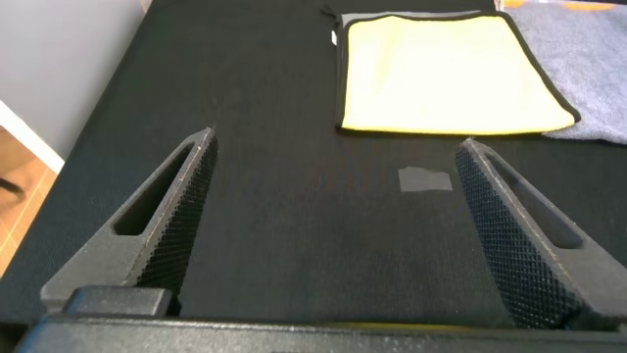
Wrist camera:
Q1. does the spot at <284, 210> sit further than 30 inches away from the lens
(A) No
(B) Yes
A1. (A) No

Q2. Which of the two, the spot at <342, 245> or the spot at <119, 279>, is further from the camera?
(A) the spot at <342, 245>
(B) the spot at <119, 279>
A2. (A) the spot at <342, 245>

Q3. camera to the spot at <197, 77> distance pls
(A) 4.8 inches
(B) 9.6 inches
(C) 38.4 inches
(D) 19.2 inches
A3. (D) 19.2 inches

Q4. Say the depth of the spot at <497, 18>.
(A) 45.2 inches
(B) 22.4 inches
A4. (B) 22.4 inches

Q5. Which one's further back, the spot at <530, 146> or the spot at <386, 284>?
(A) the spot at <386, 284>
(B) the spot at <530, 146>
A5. (B) the spot at <530, 146>

